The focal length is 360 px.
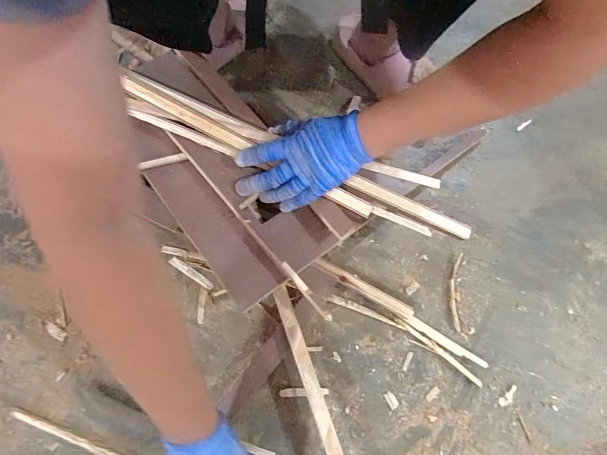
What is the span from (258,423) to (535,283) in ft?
1.375

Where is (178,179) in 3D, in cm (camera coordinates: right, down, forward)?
(-16.0, -6.2, 46.0)

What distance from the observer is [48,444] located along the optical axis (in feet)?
1.410

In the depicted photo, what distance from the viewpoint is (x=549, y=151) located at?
0.585m

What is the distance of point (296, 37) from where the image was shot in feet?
2.135

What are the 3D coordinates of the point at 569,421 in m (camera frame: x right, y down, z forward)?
(0.334, 0.243, 0.449)

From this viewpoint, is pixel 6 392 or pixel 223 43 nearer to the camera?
pixel 6 392

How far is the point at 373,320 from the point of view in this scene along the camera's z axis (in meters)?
0.488

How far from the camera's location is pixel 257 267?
43.6 centimetres

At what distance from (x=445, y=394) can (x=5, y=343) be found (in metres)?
0.571

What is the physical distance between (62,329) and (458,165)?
621 mm

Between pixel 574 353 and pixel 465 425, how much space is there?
0.181m

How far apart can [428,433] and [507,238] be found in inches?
11.67

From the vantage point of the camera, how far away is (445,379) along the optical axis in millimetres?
464

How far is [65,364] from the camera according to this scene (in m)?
0.459

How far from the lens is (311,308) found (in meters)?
0.486

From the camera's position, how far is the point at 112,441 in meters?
0.410

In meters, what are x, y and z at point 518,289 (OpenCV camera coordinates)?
(0.303, 0.087, 0.502)

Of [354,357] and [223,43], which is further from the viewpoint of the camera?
[223,43]

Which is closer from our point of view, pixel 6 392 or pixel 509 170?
pixel 6 392

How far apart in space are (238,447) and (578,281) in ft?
1.635
